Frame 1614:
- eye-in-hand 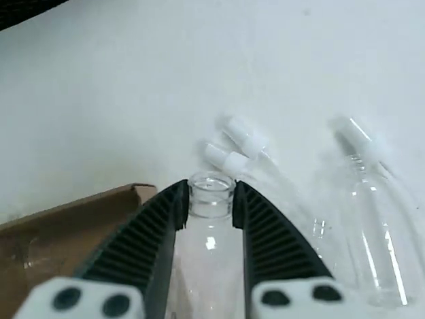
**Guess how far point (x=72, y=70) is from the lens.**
334 millimeters

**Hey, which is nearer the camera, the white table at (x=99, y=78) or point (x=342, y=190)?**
point (x=342, y=190)

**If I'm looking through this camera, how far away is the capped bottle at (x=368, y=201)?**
261 millimeters

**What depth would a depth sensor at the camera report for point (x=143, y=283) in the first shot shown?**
84 millimeters

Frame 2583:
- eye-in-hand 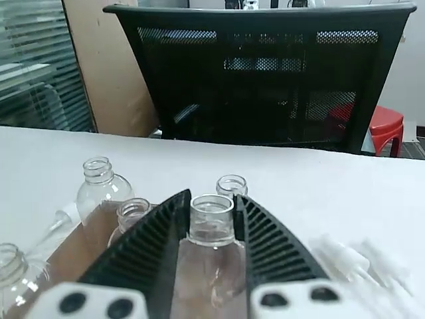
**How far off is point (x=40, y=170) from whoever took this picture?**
467 millimeters

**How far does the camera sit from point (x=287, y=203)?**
359 millimeters

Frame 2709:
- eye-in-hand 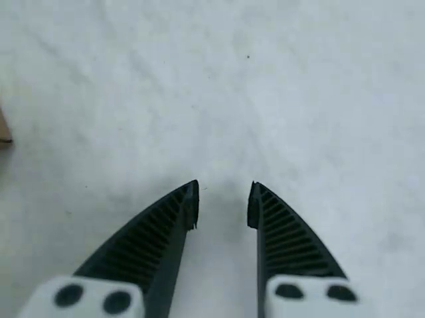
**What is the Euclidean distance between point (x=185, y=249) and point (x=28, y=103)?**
107 millimeters

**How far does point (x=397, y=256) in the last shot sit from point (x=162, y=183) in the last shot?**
113 millimeters

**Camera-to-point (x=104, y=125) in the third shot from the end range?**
321 millimeters

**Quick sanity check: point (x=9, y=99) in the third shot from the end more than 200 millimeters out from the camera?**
yes

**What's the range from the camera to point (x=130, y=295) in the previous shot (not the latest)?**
72 millimeters

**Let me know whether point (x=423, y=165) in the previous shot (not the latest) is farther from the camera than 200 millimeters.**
yes

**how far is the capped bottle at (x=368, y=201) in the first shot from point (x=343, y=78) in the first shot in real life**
111 millimeters

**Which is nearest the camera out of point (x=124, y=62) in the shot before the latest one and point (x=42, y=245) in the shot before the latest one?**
point (x=42, y=245) in the shot before the latest one

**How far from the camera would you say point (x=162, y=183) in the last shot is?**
146 millimeters

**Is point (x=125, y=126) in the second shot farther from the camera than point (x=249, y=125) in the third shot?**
yes

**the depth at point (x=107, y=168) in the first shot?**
312 millimeters

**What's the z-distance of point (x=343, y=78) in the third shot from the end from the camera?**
280 millimeters

